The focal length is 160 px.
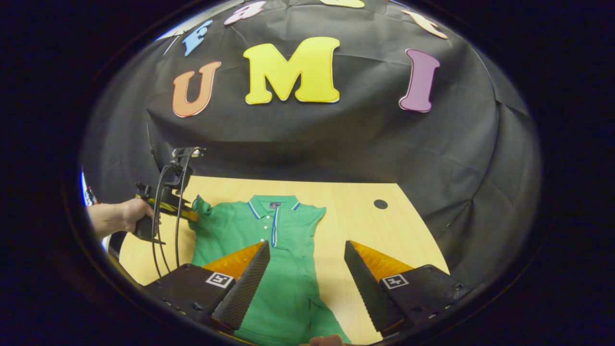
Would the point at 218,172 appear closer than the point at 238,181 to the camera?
No

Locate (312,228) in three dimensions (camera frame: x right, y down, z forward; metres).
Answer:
(0.009, 0.159, 0.400)

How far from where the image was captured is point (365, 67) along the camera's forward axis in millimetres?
360

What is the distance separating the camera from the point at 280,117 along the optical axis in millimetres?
512

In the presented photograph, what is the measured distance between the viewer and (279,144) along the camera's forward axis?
577 mm

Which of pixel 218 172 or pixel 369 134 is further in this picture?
pixel 218 172

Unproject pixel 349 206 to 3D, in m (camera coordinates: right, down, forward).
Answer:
(0.138, 0.116, 0.507)

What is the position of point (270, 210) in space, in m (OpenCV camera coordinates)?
(-0.122, 0.119, 0.468)

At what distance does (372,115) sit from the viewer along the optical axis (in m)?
0.47

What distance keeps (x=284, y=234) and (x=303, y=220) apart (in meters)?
0.08

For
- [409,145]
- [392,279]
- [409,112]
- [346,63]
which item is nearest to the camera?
[392,279]

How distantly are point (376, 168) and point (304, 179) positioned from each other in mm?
313

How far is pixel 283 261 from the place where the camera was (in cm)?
31.1

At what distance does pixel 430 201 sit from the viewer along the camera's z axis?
20.80 inches

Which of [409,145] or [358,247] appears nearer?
[358,247]

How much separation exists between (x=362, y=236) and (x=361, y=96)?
50.0cm

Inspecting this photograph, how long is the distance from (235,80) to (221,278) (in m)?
0.66

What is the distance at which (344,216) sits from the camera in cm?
46.5

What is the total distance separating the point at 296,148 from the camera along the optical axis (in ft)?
1.92

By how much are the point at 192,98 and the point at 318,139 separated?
0.63m

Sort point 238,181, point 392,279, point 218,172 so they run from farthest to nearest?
1. point 218,172
2. point 238,181
3. point 392,279

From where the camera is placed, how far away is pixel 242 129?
1.798 feet

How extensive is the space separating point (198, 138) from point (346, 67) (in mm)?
707
